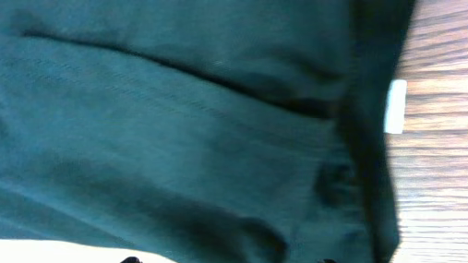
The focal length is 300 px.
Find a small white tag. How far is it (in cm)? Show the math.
Location: (398, 90)
Opposite edges: (393, 133), (397, 79)
Apparent size = √((397 - 393)² + (133 - 79)²) = 54 px
Actual size ≈ 2.6 cm
Depth = focal length × actual size / apparent size = 300 × 2.6 / 54 = 14.4 cm
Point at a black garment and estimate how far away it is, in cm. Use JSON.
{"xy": [158, 125], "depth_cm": 16.7}
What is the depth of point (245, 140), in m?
0.16
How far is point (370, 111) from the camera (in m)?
0.14
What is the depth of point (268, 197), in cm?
16.8
